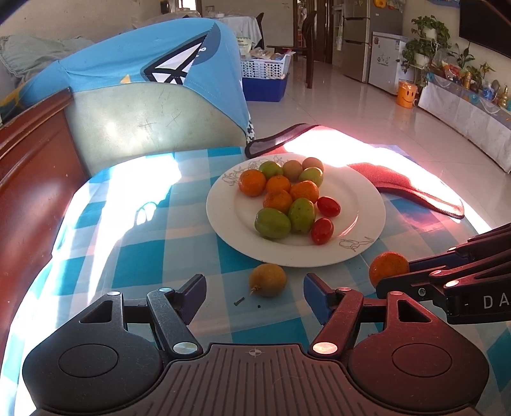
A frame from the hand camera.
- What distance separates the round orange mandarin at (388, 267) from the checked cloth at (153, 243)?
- 22.5 centimeters
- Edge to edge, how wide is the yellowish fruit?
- 3.1 centimeters
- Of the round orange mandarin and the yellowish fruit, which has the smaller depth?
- the round orange mandarin
